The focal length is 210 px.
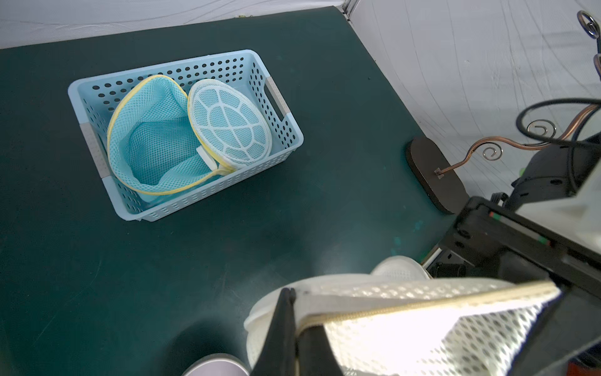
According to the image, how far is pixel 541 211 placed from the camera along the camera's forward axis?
16.9 cm

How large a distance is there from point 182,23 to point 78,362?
1.970 ft

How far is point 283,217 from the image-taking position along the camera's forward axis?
41.7 cm

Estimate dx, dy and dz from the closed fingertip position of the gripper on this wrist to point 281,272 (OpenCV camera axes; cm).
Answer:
(-2.8, 10.5, 29.0)

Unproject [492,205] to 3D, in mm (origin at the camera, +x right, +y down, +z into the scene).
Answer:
(142, 16, 153)

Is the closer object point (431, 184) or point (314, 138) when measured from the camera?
point (314, 138)

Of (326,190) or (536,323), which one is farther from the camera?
(326,190)

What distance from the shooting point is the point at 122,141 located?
290 millimetres

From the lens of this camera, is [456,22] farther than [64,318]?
Yes

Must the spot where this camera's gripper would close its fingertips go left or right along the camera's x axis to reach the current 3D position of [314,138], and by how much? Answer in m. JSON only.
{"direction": "right", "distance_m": 0.042}

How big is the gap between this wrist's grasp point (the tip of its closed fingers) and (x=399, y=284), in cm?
4.8

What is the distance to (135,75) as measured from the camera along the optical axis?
1.085ft

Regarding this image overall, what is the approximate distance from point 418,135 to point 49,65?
83.3 cm

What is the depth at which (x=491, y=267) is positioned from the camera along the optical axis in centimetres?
13.9

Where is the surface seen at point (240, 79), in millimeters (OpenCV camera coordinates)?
(-123, -207, 458)

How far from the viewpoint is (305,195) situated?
1.467 ft

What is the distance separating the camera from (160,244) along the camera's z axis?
0.340 metres

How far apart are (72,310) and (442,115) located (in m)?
0.885

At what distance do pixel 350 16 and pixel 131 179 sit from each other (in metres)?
0.821

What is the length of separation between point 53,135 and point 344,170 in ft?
1.746

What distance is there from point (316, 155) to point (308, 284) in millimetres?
408

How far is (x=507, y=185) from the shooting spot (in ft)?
1.848

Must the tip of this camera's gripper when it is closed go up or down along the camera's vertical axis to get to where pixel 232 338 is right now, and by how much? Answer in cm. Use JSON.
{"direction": "down", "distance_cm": 18.1}

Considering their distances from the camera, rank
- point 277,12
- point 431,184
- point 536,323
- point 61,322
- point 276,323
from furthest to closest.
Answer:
point 277,12
point 431,184
point 61,322
point 536,323
point 276,323

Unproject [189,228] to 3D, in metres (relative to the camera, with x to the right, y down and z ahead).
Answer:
(-0.182, 0.075, 0.360)

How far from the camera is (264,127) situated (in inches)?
17.93

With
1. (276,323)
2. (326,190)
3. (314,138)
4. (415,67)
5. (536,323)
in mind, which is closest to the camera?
(276,323)
